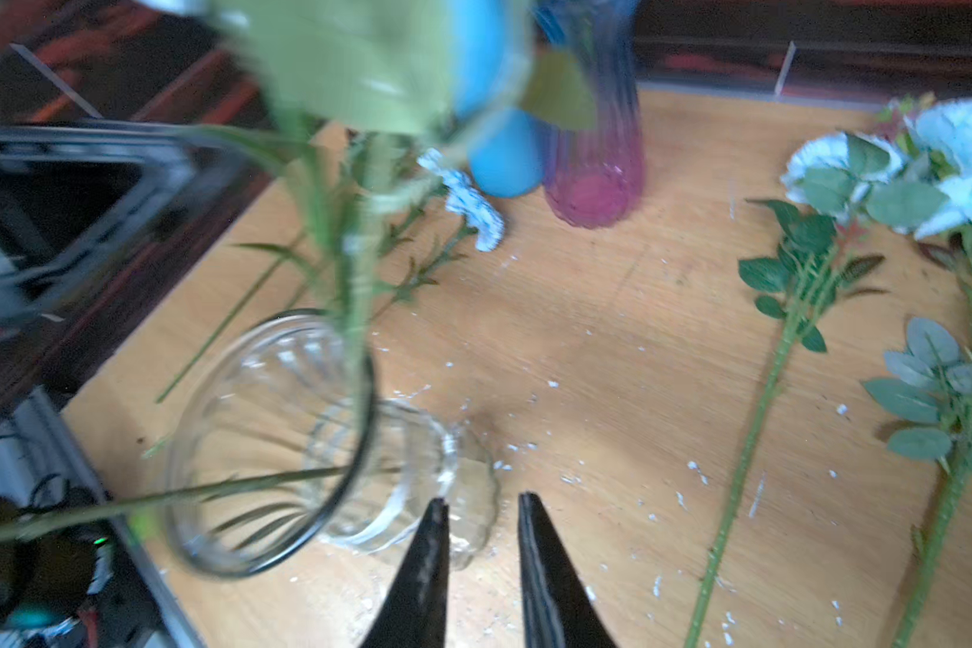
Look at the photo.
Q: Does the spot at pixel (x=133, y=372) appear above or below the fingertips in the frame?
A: Above.
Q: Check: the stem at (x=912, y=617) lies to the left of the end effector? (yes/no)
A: No.
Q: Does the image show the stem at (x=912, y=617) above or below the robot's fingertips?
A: Below.
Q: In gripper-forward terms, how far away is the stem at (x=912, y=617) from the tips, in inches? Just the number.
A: 2.5
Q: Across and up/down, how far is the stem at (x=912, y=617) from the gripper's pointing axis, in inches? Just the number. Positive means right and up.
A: 9.9, -6.7
